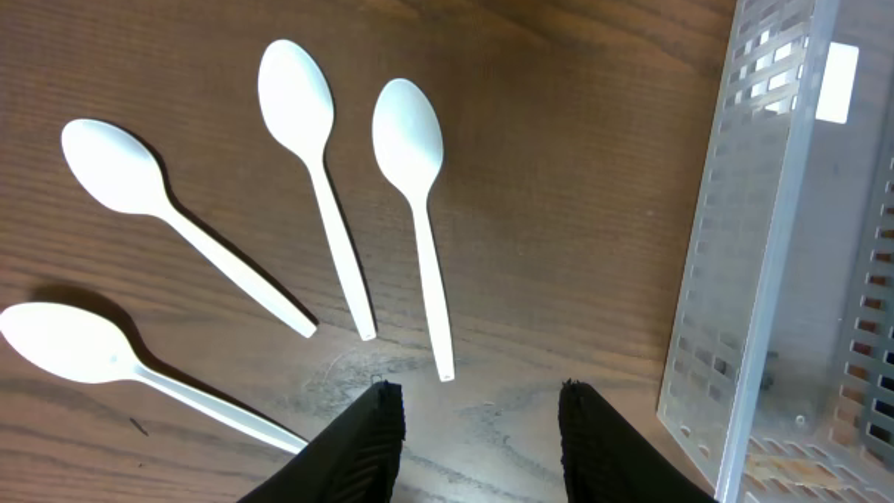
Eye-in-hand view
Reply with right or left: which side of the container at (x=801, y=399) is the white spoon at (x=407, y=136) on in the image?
left

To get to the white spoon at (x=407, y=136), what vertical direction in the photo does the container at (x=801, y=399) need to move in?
up

